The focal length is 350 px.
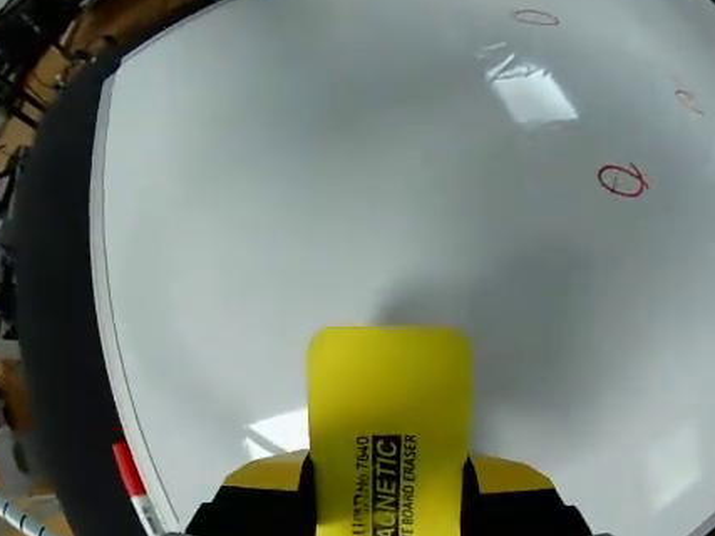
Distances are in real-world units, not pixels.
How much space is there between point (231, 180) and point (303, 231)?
61 millimetres

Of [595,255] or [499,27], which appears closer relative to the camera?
[595,255]

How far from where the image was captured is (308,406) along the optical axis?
0.092m

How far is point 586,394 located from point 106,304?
11.86 inches

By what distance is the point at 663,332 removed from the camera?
14.6cm

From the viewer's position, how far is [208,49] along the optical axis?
24.2 cm

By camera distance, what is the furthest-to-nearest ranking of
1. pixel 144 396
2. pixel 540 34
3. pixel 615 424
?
pixel 540 34 → pixel 144 396 → pixel 615 424

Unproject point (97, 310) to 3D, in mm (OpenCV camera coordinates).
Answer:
(-184, 24, 198)

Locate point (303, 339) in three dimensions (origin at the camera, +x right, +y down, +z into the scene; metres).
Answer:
(-0.027, 0.035, 0.174)

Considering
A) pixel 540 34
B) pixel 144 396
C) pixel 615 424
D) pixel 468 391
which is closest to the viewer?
pixel 468 391

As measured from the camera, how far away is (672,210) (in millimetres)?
161

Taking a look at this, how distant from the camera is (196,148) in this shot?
213 millimetres

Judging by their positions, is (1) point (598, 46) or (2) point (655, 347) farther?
(1) point (598, 46)

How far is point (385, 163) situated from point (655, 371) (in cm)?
19.8

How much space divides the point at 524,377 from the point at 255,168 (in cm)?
19.0

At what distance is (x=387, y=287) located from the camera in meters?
0.174

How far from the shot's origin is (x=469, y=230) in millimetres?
175

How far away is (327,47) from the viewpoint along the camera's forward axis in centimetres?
22.0

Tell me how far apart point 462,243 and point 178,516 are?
23.6cm

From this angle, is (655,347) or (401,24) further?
(401,24)

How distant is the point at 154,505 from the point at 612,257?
319 mm

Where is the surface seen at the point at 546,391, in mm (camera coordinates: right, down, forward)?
(95, 61, 151)

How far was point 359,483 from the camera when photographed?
85mm
